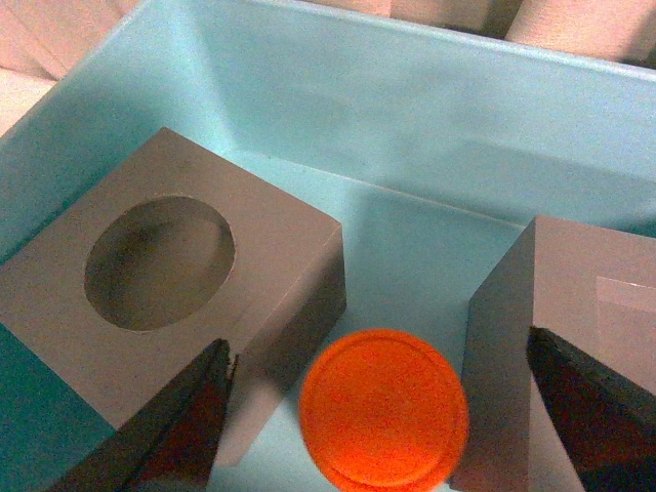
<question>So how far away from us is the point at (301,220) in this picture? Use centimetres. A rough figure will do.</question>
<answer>15 cm, roughly.</answer>
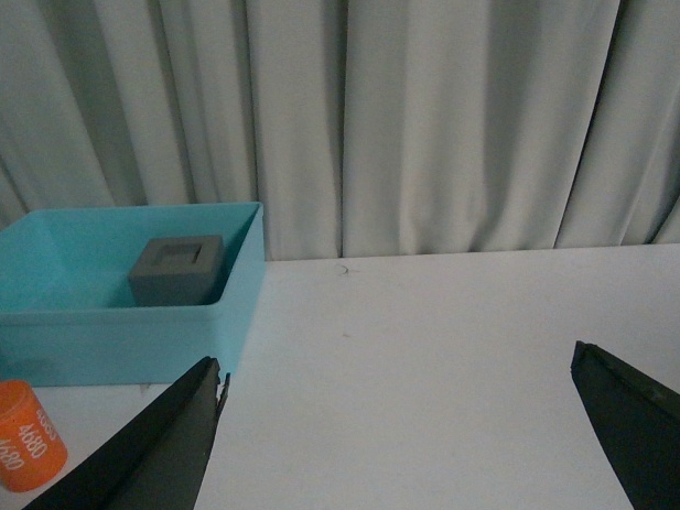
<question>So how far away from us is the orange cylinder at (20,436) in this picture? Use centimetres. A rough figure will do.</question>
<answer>33 cm, roughly.</answer>
